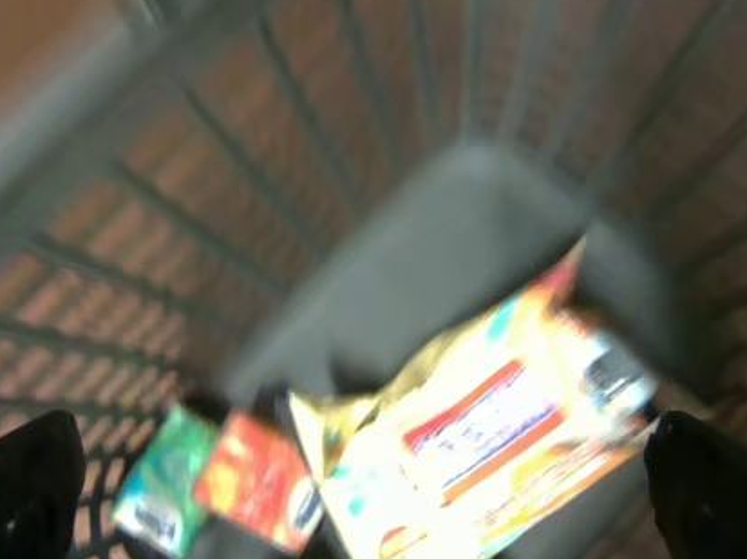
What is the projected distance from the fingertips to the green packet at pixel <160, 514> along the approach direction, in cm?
16.1
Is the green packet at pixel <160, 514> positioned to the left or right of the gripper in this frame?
left
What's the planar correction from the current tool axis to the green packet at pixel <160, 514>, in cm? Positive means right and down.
[-11.4, 21.7]
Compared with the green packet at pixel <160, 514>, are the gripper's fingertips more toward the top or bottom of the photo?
top
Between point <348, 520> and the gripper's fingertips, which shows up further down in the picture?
point <348, 520>
